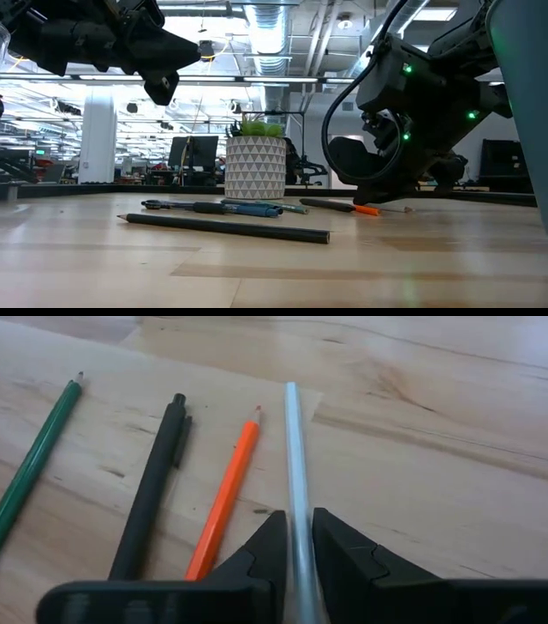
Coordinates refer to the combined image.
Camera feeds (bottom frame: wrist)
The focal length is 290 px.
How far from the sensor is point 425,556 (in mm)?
103

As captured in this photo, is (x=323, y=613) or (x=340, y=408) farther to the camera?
(x=340, y=408)

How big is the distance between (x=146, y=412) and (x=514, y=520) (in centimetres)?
17.5

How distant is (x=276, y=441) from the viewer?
137mm

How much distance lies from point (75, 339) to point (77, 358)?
25 millimetres

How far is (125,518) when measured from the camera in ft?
0.403

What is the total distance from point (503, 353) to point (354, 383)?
0.083 meters

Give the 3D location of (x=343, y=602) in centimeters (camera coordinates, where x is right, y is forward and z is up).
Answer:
(1.8, 7.4, -3.4)

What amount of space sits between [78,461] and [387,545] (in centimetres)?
14.9

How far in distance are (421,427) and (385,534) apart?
0.058 meters

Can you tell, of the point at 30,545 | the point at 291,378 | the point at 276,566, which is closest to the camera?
the point at 276,566

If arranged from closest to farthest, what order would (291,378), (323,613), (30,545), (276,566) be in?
(276,566) → (323,613) → (30,545) → (291,378)

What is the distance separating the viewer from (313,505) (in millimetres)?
118

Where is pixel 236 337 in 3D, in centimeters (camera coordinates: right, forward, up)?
(-2.5, 18.5, 8.6)

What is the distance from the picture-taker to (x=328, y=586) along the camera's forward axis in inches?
3.38

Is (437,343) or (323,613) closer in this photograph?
(323,613)

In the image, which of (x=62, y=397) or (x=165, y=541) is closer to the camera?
(x=165, y=541)

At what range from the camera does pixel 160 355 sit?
18.4 cm

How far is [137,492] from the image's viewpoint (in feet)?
0.401

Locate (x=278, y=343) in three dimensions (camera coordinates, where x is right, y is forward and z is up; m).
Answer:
(0.003, 0.178, 0.080)

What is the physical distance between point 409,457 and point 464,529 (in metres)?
0.035

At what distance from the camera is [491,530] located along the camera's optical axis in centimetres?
10.5

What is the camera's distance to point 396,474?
12.1 cm
